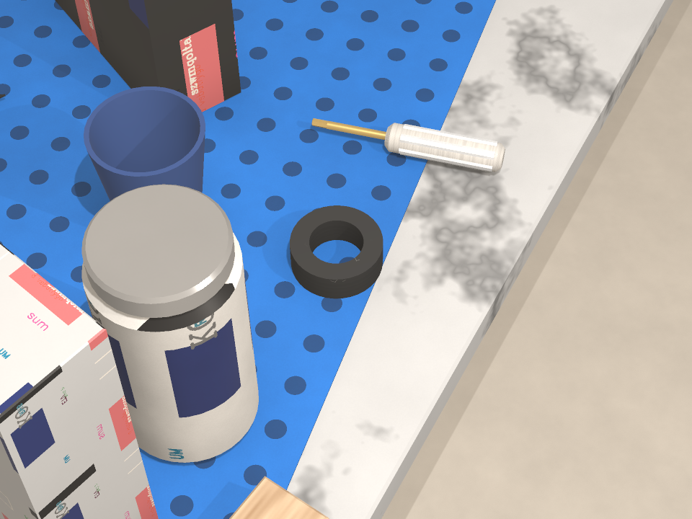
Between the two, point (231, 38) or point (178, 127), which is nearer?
point (178, 127)

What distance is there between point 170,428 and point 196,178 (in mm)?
157

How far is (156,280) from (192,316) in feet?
0.08

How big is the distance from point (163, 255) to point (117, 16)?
27.2 centimetres

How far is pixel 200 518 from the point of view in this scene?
0.69 m

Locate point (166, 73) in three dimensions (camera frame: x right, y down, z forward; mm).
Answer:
(-111, -115, 821)

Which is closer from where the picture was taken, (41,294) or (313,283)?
(41,294)

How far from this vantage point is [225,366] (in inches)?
25.66

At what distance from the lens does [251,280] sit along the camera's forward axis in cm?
78.5

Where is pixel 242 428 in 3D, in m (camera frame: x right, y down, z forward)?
(-0.055, 0.090, 0.708)

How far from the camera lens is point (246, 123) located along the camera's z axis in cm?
86.0

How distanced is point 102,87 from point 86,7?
2.09 inches

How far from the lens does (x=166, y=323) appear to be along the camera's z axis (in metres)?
0.61

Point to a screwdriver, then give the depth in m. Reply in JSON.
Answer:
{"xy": [431, 144], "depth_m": 0.824}

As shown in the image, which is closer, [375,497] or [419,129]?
[375,497]

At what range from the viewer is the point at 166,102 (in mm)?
772

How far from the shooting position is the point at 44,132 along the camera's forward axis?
0.86 m

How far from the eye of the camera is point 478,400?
1478 millimetres
